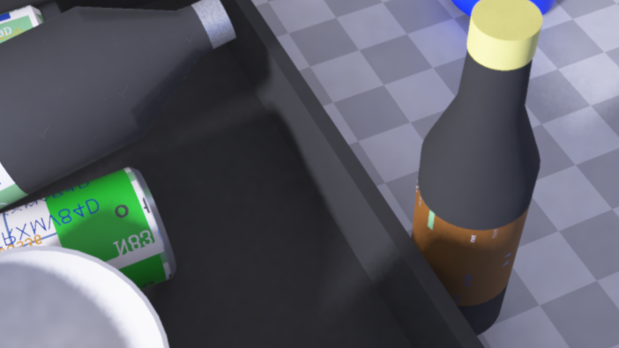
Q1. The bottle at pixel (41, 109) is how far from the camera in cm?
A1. 50.2

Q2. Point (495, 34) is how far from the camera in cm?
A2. 38.0

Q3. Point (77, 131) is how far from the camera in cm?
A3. 51.3

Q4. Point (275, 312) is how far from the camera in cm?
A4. 55.9

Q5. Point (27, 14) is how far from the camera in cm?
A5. 64.8

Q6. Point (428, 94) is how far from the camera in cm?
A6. 67.6

